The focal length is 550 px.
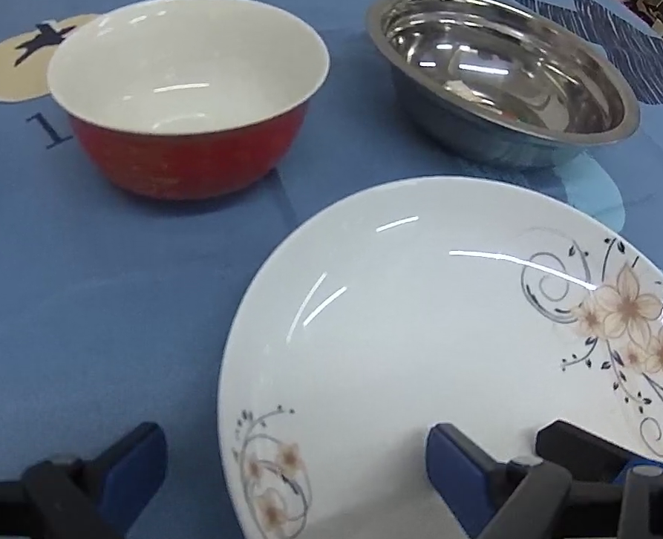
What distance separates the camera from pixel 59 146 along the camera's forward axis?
0.235 meters

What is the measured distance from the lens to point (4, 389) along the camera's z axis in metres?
0.159

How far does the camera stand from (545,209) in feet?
0.676

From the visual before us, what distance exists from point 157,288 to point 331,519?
0.335ft

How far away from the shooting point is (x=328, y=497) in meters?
0.148

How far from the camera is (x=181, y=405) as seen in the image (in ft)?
0.549

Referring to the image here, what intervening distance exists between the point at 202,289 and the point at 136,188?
1.82 inches

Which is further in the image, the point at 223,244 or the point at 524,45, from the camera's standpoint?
the point at 524,45

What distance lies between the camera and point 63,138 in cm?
23.9

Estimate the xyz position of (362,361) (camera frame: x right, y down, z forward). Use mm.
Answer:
(10, 30, 177)

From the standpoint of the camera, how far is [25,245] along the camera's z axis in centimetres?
19.7

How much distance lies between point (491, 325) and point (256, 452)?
101 millimetres

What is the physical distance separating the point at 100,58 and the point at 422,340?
0.572 feet

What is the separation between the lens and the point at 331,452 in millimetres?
157

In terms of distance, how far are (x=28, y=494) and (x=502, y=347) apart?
0.530ft

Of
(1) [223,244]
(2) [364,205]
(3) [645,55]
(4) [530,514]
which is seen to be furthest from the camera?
(3) [645,55]

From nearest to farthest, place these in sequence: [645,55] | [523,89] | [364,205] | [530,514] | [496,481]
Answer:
[530,514] → [496,481] → [364,205] → [523,89] → [645,55]

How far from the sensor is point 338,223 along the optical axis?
0.183 meters

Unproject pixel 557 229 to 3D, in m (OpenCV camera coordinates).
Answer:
(0.090, -0.016, 0.207)

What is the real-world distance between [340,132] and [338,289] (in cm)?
11.1

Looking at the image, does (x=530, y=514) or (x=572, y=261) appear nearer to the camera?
(x=530, y=514)

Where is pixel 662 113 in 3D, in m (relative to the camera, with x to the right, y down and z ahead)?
(0.250, -0.121, 0.353)
